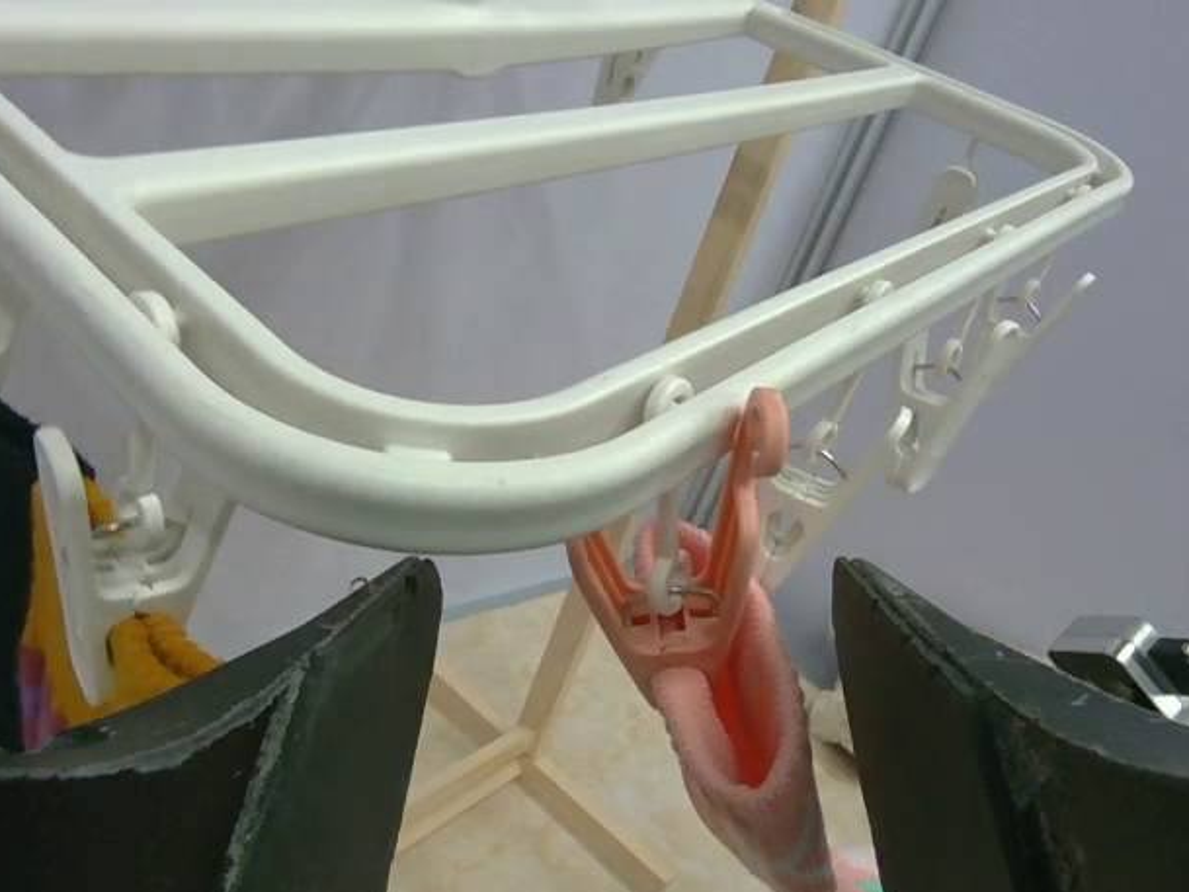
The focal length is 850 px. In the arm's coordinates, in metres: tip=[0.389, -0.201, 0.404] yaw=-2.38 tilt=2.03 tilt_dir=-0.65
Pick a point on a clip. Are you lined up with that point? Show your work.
Clip: pixel (684, 639)
Going straight down, the gripper lands at: (632, 578)
Error right in the image ≈ 0.013 m
Error up in the image ≈ 0.000 m
Image right, in the arm's axes = (cos(yaw), sin(yaw)) = (cos(-2.38), sin(-2.38)) = (-0.724, -0.690)
Image up, in the arm's axes = (-sin(yaw), cos(yaw)) = (0.690, -0.724)
Move = error right * image right + error up * image up = 0.013 * (-0.724, -0.690) + 0.000 * (0.690, -0.724) = (-0.009, -0.009) m
New position = tip + move = (0.389, -0.201) + (-0.009, -0.009) = (0.380, -0.210) m
Distance to move = sqrt((-0.009)^2 + (-0.009)^2) = 0.013 m
Lined up (within 0.02 m)? 0.013 < 0.02, so yes
